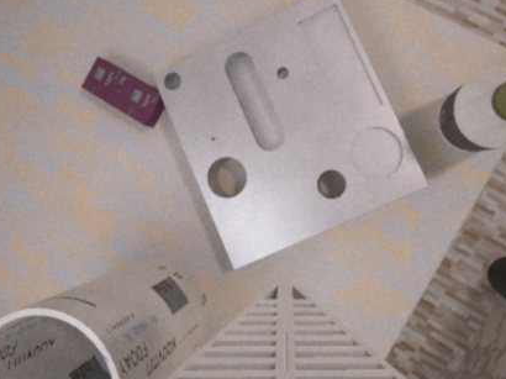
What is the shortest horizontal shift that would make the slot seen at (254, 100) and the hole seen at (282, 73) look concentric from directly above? 3.9 centimetres
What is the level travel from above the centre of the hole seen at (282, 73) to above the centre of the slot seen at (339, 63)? 5.7 centimetres
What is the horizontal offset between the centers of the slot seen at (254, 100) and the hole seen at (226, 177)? 8.2 centimetres
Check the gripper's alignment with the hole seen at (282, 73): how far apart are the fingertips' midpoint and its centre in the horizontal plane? 15.1 centimetres
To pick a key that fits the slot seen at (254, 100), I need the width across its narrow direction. 3.1 centimetres
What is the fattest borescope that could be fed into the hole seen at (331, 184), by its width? 2.8 centimetres
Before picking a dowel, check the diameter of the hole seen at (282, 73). 1.2 centimetres
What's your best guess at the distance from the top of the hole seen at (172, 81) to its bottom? 1.8 centimetres
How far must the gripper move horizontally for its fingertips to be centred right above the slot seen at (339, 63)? 15.2 centimetres
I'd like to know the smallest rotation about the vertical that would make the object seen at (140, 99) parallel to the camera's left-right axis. 30°
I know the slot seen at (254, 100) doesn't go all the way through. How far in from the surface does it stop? 1.8 centimetres
